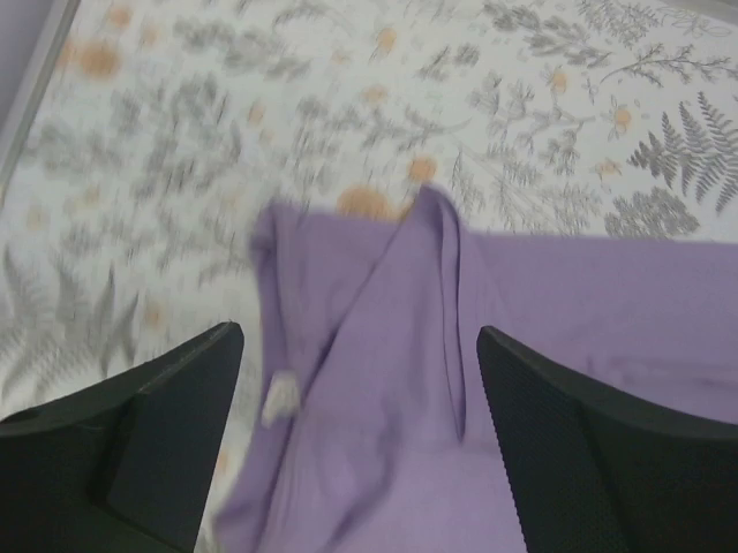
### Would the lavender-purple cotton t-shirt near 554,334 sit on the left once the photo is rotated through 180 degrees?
Yes

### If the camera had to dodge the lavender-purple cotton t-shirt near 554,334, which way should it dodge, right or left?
Left

